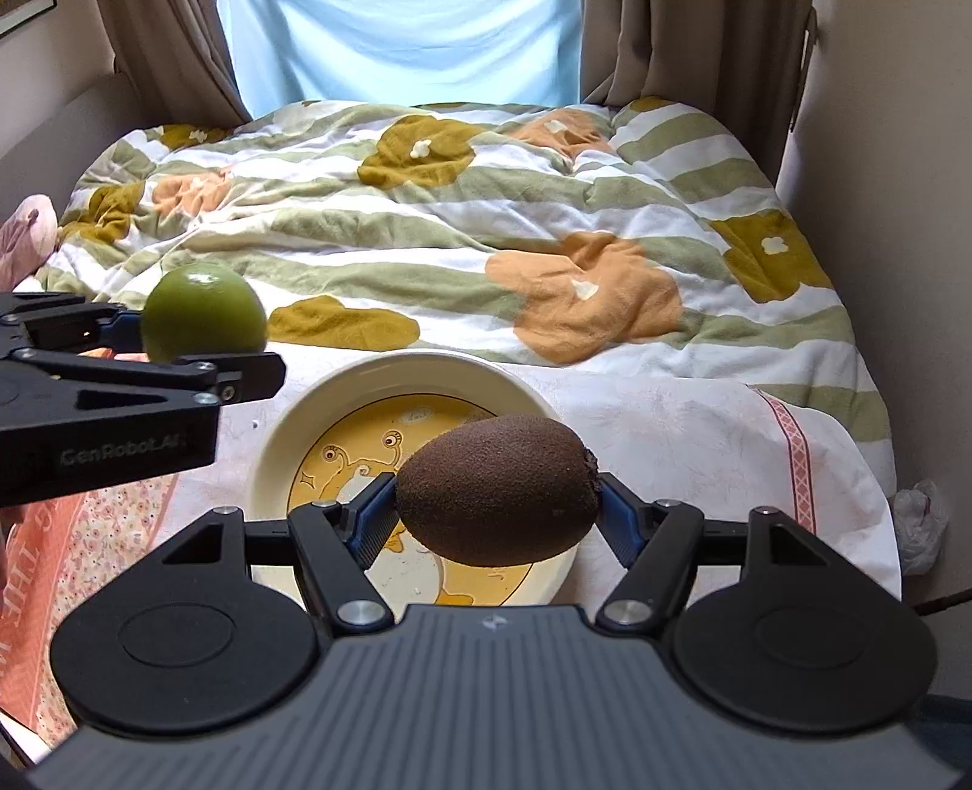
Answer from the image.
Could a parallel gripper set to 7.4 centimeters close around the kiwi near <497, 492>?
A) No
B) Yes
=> B) Yes
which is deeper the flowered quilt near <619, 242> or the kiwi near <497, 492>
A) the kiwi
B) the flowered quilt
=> B) the flowered quilt
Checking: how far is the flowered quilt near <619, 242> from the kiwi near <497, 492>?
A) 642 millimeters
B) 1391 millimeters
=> A) 642 millimeters
